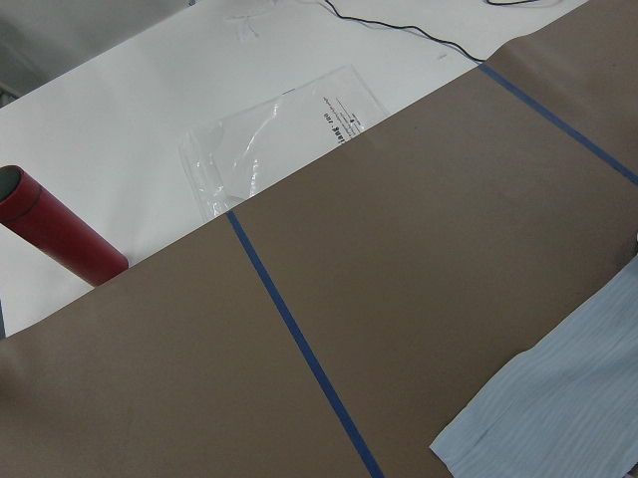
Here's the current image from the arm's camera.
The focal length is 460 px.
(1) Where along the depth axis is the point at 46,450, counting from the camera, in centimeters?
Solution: 48.3 cm
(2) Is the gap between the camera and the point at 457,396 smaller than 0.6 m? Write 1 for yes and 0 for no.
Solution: 1
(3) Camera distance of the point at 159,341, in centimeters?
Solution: 52.2 cm
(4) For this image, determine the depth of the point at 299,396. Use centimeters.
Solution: 45.8 cm
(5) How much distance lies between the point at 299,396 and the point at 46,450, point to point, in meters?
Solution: 0.275 m
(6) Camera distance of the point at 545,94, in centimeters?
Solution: 58.8 cm
